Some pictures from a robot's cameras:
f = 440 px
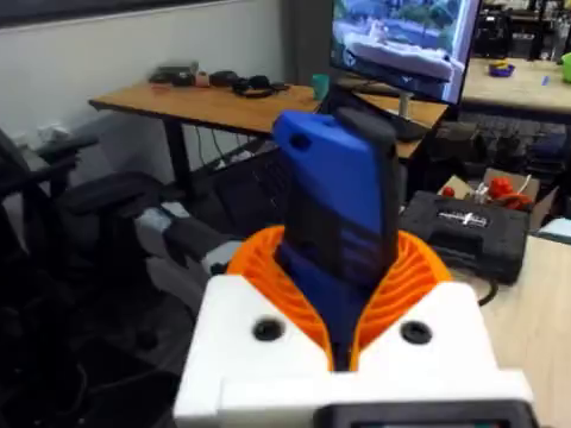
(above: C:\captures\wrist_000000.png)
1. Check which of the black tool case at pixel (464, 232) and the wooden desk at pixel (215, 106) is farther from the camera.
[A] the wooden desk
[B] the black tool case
A
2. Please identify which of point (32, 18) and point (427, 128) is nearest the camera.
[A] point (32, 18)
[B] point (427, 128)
B
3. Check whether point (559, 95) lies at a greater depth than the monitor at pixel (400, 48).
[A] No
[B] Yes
B
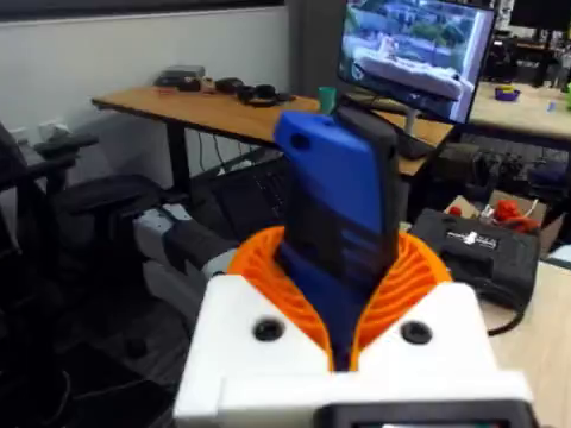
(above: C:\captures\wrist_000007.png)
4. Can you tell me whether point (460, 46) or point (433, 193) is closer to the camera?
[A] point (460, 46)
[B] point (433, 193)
A
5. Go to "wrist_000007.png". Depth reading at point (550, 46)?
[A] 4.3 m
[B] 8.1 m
A
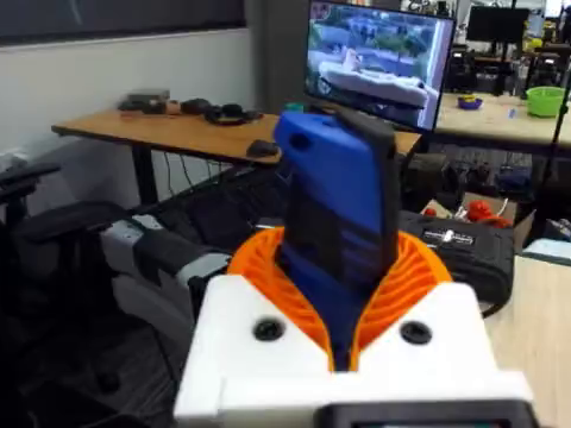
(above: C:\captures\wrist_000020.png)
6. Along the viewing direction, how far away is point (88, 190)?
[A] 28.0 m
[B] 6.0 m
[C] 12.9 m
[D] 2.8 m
D
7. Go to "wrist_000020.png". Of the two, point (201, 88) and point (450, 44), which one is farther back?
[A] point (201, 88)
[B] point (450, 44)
A
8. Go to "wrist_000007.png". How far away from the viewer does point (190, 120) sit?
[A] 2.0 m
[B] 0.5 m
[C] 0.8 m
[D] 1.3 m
A
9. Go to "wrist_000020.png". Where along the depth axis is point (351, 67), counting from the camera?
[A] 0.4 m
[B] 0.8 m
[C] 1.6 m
C
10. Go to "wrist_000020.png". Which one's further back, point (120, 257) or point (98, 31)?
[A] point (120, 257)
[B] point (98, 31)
B
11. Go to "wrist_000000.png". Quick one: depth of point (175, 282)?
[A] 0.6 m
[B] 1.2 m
A
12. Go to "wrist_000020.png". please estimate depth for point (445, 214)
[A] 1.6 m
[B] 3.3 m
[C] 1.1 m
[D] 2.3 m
C
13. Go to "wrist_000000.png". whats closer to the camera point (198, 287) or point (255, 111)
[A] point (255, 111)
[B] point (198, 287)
B
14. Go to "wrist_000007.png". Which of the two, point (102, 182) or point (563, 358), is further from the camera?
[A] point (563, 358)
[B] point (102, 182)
B
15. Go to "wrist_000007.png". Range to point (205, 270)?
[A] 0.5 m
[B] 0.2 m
A
